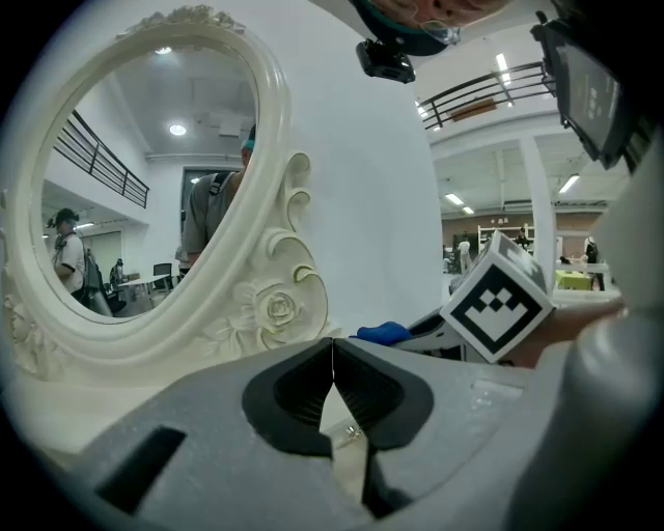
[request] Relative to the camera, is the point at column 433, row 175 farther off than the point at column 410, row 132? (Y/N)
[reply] Y
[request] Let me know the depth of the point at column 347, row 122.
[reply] The depth is 26.5 centimetres.
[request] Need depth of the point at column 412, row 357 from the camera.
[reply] Its depth is about 7.2 centimetres.
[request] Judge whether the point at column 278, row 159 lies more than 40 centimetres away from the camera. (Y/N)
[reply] N
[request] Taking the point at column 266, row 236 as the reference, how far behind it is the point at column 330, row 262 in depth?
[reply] Depth difference is 6.1 centimetres.
